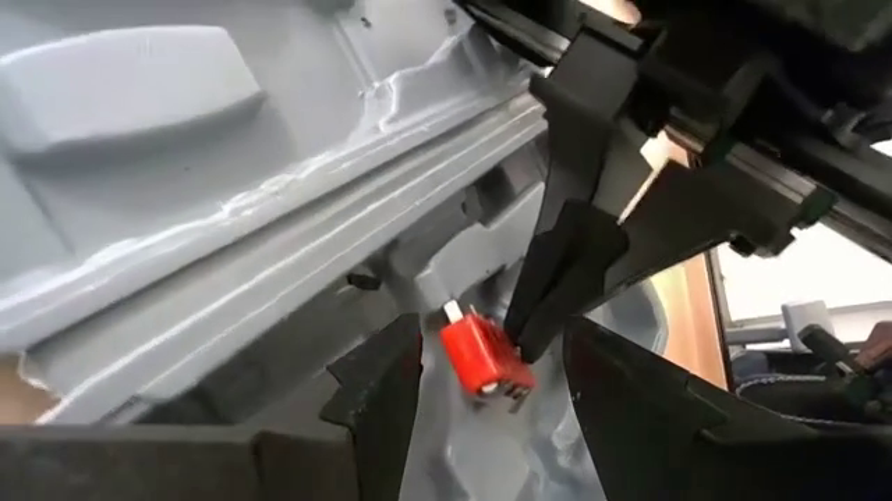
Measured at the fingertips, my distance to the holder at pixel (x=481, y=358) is 2.1 centimetres.
